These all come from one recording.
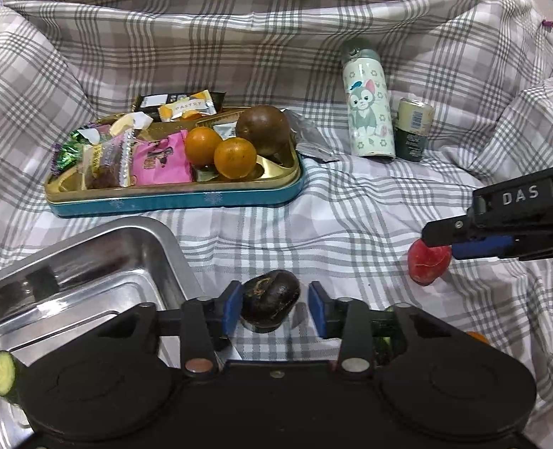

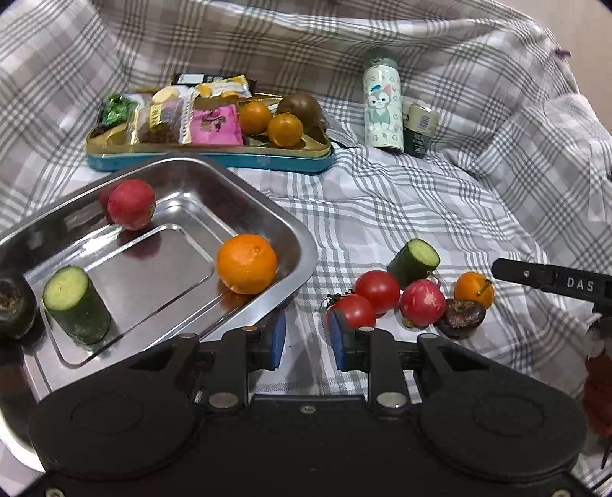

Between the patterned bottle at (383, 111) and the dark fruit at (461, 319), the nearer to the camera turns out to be the dark fruit.
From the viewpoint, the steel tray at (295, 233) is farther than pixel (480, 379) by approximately 146 mm.
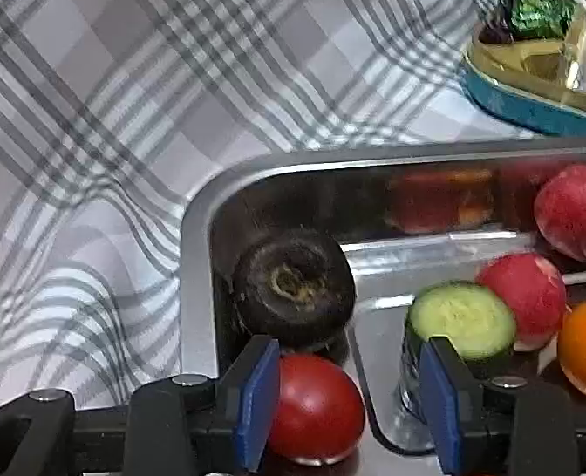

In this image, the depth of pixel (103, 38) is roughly 276 mm.
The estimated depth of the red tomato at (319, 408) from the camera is 190 mm.
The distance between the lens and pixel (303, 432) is 189 mm.
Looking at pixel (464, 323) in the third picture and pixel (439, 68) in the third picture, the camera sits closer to pixel (464, 323) in the third picture.
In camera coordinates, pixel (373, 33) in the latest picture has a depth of 367 mm.
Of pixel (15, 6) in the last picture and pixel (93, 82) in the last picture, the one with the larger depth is pixel (93, 82) in the last picture.
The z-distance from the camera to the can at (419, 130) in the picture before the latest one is 434 mm.
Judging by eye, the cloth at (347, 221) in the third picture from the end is 250 mm from the camera.
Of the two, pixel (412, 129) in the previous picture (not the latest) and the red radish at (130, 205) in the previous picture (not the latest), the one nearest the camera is the red radish at (130, 205) in the previous picture (not the latest).
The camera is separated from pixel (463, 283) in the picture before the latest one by 237 mm.
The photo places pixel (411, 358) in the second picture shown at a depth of 91 mm.
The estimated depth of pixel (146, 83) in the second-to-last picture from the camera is 346 mm.
